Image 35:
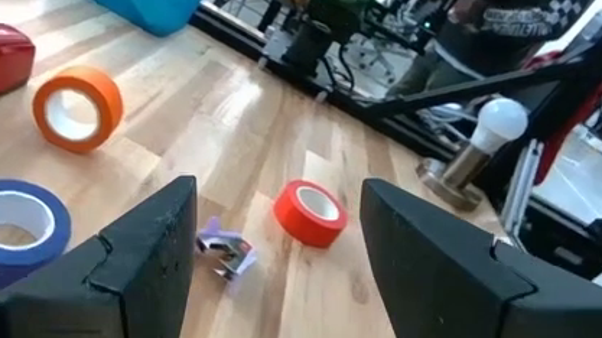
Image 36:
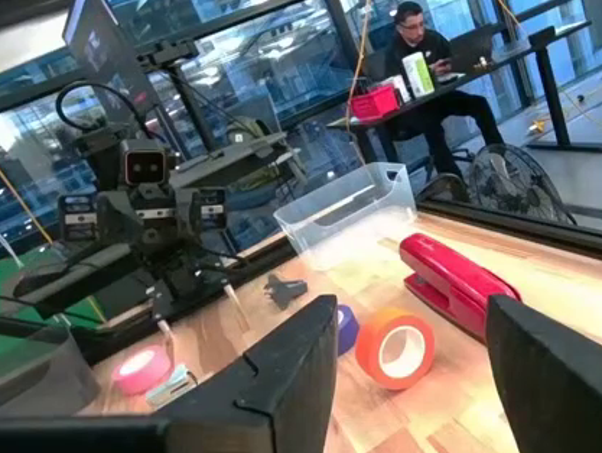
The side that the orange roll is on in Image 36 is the right.
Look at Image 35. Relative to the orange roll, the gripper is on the right.
